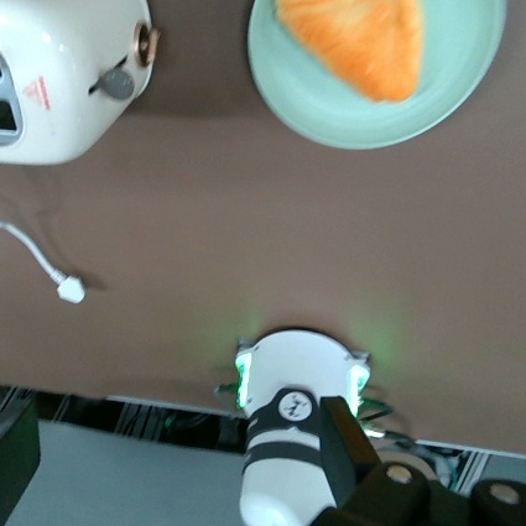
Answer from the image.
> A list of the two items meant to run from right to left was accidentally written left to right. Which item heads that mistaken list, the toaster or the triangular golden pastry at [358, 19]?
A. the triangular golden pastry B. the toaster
B.
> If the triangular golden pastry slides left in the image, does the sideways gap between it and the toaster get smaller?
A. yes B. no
A.
